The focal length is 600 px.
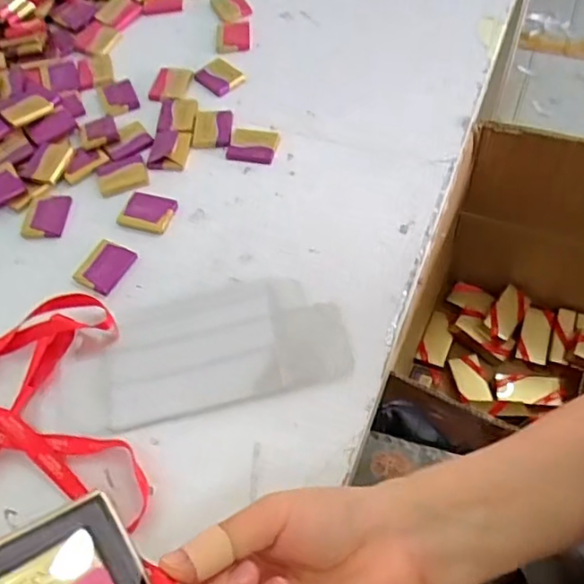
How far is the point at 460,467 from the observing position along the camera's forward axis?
0.311m

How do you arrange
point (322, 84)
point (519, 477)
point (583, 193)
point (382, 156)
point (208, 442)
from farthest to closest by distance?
1. point (583, 193)
2. point (322, 84)
3. point (382, 156)
4. point (208, 442)
5. point (519, 477)

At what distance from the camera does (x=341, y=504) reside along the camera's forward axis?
0.896 ft

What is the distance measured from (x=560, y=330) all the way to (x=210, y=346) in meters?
0.932

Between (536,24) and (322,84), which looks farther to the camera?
(536,24)

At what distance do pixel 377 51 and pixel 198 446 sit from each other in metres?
0.408

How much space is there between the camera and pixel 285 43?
0.582m

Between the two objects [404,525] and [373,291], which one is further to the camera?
[373,291]

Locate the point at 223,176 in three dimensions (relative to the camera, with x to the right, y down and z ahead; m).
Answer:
(-0.056, -0.095, 0.493)

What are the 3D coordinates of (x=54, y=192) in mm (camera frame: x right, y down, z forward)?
(-196, -82, 498)

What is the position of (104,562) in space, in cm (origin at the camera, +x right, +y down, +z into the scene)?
(-7.8, 11.2, 24.8)

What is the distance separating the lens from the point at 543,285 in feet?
3.747

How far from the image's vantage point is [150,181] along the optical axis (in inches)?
19.58

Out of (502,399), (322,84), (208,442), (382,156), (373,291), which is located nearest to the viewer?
(208,442)

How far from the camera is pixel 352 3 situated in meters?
0.606

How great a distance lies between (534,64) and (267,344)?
1539 millimetres

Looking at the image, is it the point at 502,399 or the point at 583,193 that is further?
the point at 502,399

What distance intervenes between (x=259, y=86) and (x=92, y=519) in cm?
41.2

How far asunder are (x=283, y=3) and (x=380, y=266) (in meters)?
0.340

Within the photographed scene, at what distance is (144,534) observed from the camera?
1.113ft

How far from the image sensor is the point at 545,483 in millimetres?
305

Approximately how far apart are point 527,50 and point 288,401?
159.6 cm

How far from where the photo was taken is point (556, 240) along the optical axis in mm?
1042
